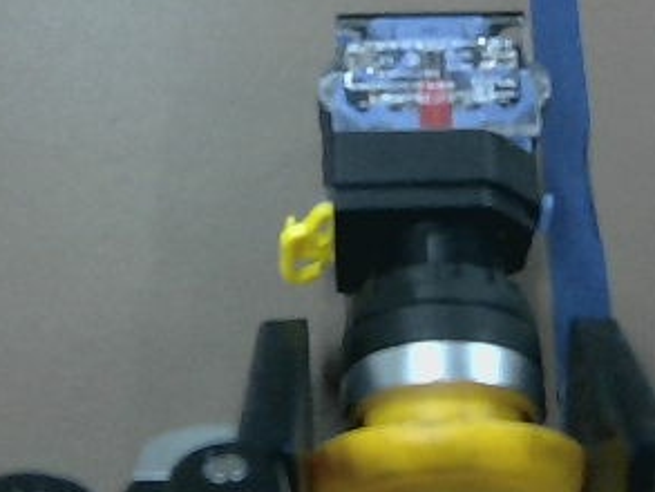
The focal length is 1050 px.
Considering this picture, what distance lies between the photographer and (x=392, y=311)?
14.9 centimetres

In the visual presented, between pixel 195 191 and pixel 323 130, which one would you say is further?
pixel 195 191

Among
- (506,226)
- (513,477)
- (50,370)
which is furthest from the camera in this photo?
(50,370)

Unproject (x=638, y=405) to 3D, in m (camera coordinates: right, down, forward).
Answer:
(0.038, 0.020, 0.131)

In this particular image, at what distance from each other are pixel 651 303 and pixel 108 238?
9.7 centimetres

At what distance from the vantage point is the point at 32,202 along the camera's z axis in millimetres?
194

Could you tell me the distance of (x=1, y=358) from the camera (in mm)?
181

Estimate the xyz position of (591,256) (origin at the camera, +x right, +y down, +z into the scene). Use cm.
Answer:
(4.7, 0.2, 18.6)

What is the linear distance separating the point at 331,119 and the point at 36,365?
65 mm

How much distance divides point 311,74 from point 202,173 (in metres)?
0.030

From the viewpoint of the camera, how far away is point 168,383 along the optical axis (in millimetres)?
178

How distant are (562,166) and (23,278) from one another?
10.0cm

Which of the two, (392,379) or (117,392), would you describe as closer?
(392,379)

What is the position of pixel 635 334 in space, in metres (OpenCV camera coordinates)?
(0.053, 0.015, 0.179)

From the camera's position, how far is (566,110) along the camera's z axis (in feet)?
0.656

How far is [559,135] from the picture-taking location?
198 millimetres

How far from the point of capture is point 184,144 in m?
0.199

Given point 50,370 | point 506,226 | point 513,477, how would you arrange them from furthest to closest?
1. point 50,370
2. point 506,226
3. point 513,477

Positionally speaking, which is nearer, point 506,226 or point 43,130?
point 506,226

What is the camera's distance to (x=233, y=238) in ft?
0.622

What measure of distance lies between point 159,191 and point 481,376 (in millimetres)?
79

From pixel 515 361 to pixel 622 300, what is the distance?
0.150 ft

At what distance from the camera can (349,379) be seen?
0.492ft
